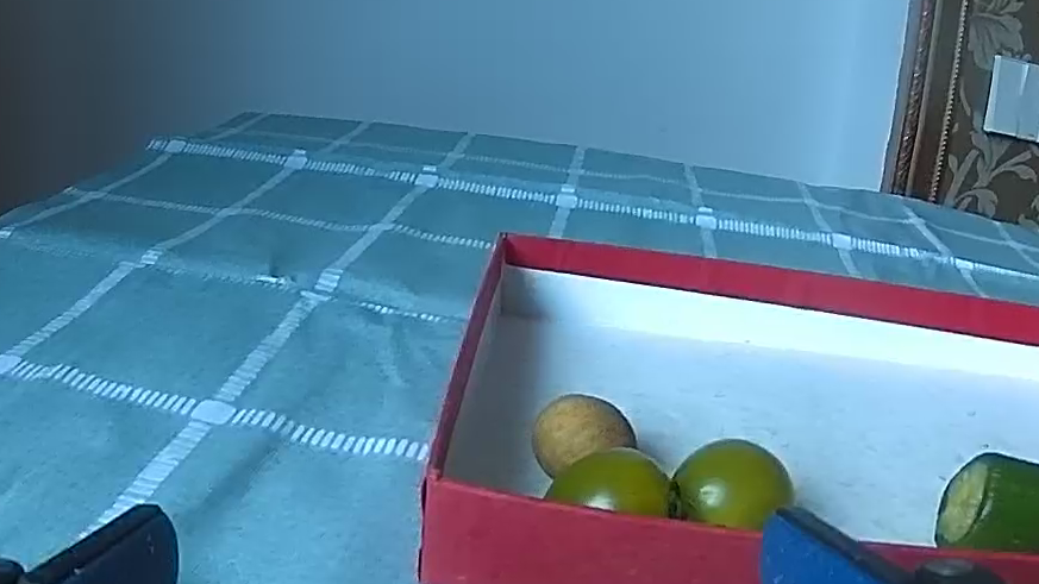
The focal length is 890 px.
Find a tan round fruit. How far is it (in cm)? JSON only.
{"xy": [579, 427], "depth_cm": 24.9}
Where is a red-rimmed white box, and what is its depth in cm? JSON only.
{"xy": [869, 384], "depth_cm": 34.1}
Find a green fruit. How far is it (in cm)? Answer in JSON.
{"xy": [731, 481], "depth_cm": 21.6}
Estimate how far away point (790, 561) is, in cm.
12.8
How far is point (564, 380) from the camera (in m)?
0.33
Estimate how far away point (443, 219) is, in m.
0.50
